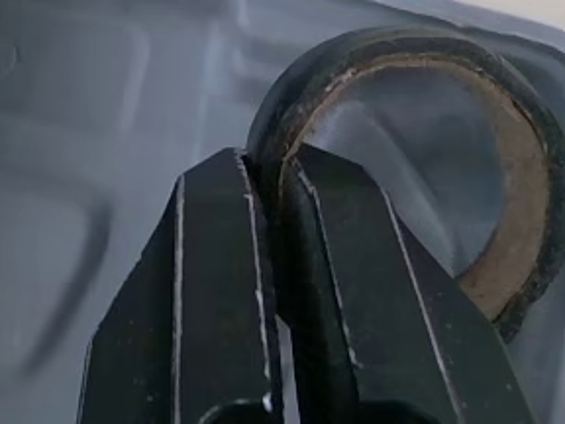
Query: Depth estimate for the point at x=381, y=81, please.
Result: I'd estimate 4.3 in.
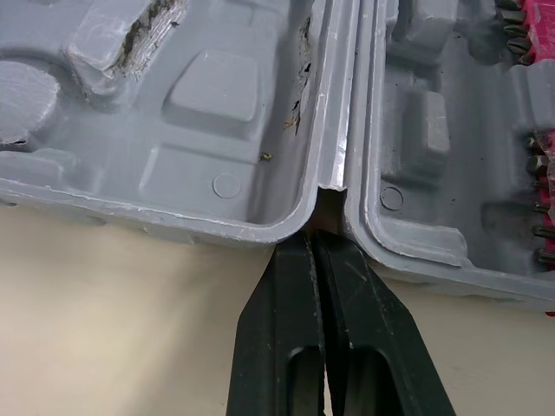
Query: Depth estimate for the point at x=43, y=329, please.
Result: I'd estimate 3.5 in.
